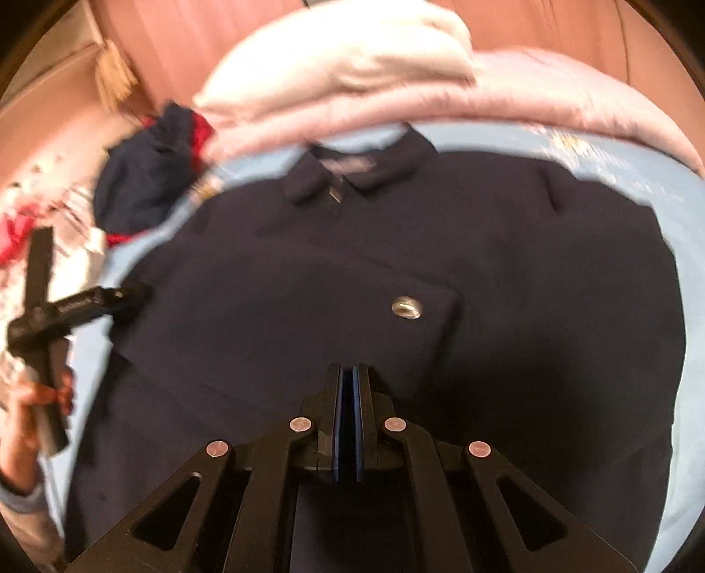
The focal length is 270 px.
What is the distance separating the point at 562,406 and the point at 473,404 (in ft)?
0.164

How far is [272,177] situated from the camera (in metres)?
0.294

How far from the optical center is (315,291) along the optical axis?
16.4 centimetres

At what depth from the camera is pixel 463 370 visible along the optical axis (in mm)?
127

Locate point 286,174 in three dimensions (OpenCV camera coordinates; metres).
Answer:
(-0.077, -0.150, 0.286)

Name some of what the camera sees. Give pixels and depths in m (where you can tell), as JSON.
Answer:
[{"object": "metal snap", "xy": [406, 307], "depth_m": 0.143}, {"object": "white pillow", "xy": [344, 57]}, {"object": "pink quilt", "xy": [550, 102]}, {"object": "dark navy jacket", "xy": [352, 273], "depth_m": 0.165}]

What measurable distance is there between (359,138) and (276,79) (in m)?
0.172

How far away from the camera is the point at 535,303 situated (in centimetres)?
13.3

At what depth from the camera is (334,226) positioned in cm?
21.5

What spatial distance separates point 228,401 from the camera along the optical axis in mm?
139

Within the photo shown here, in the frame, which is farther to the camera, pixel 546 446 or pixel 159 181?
pixel 159 181

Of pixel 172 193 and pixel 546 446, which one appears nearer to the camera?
pixel 546 446

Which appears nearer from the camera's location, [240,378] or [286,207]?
[240,378]

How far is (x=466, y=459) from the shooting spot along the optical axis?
6.3 centimetres

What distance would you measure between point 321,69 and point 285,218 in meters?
0.254

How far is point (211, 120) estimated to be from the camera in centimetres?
42.8

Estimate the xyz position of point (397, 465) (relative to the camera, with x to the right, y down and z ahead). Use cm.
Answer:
(1.3, 4.7, 6.7)

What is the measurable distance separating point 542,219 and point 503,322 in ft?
0.317
